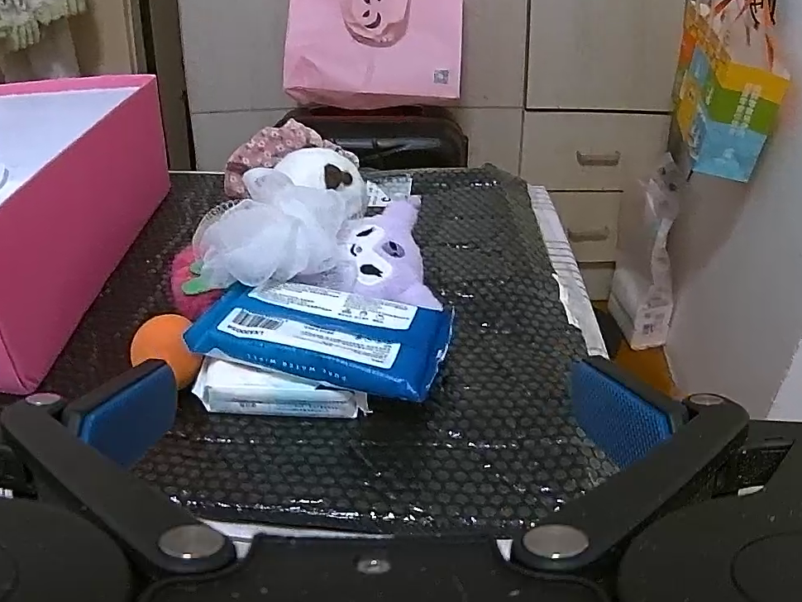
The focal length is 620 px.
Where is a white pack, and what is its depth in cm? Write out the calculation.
Location: (282, 397)
Edges: (195, 381), (353, 418)
Apparent size = sqrt((353 - 195)**2 + (418 - 381)**2) = 162 px
Actual size ~ 8.3 cm
Distance = focal length * actual size / apparent size = 620 * 8.3 / 162 = 31.8 cm
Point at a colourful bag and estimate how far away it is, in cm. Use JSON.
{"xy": [728, 106], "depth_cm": 78.1}
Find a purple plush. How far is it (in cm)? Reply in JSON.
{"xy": [390, 252], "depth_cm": 37.7}
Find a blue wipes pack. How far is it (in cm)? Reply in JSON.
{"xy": [327, 337], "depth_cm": 30.3}
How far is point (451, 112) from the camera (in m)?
1.23
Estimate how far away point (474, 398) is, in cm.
31.3
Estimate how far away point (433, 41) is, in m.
1.04
